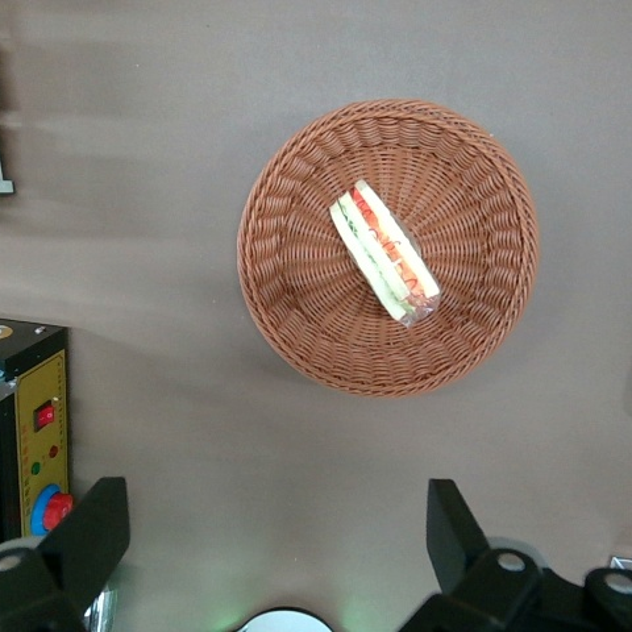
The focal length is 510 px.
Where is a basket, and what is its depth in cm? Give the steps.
Location: (291, 263)
Endpoints: (237, 248), (537, 248)
Size in pixels = 537 − 237 = 300 px
True size ≈ 29.1 cm
Depth = focal length × true size / size in pixels = 510 × 29.1 / 300 = 49.5 cm
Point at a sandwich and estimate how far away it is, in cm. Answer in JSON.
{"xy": [385, 254], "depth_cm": 46.0}
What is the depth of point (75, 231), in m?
0.565
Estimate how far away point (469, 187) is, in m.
0.521
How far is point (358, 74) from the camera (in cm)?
50.9
